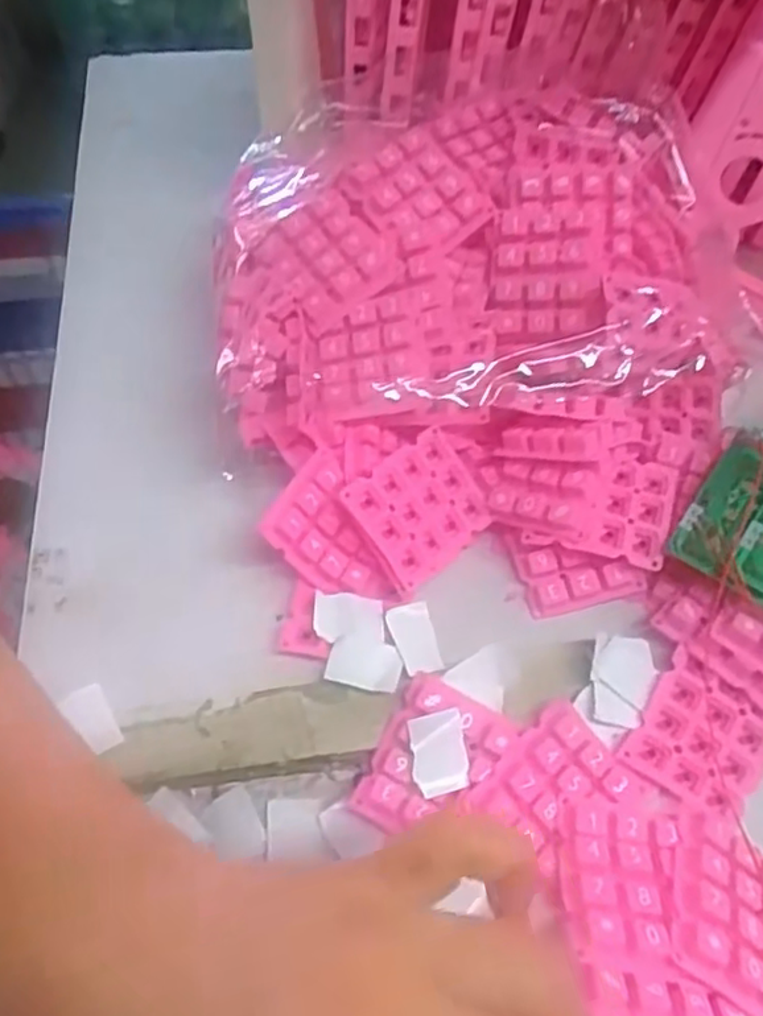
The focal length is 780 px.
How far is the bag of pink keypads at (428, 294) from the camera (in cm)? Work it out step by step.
Endpoints: (220, 270), (693, 270)
Real size ≈ 23.0 cm
Apparent size = 693 − 220 = 473 px
Depth = focal length × real size ÷ apparent size = 780 × 23.0 ÷ 473 = 37.9 cm
